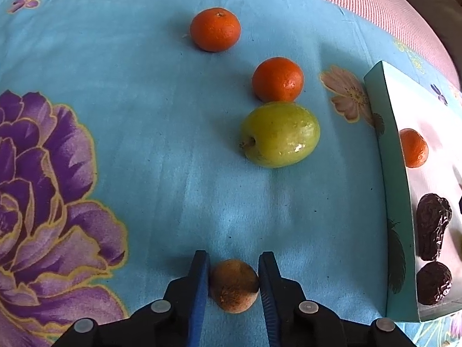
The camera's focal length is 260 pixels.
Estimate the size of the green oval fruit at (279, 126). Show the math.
True size ≈ 3.7 cm
Opposite edges: (278, 167), (281, 101)
Size in pixels = √((281 - 278)² + (167 - 101)²) = 66 px
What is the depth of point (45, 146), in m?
0.115
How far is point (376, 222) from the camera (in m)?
0.166
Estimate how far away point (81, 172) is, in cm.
11.9
